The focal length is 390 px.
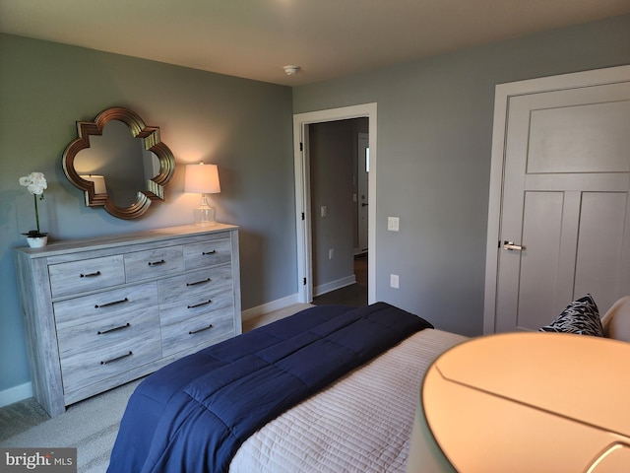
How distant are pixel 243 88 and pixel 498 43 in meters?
2.23

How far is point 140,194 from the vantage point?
3.12 m

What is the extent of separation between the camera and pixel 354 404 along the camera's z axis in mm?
1420

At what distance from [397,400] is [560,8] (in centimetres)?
232

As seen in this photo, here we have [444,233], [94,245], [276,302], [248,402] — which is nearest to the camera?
[248,402]

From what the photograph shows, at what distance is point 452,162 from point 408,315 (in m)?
1.52

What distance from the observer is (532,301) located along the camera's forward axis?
2865 millimetres

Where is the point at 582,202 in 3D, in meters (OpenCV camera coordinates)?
(1.78, -0.23, 2.58)

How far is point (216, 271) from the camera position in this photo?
127 inches

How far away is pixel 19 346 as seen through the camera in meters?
2.64

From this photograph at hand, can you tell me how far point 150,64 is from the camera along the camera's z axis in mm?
3096

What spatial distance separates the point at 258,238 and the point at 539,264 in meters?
2.56

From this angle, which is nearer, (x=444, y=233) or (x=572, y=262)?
(x=572, y=262)

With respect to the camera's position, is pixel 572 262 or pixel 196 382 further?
pixel 572 262

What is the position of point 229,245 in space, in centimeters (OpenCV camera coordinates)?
(-72, 8, 328)

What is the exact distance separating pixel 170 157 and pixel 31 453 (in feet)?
7.18

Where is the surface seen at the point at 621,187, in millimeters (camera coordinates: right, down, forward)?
(1928, -306, 2436)

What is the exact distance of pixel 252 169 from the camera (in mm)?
3928

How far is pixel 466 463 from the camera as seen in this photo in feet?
1.68

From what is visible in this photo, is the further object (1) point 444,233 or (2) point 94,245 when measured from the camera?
(1) point 444,233

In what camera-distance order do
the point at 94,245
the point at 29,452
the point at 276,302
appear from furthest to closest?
the point at 276,302
the point at 94,245
the point at 29,452

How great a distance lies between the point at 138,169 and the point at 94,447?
1963 millimetres

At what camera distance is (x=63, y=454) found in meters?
2.11
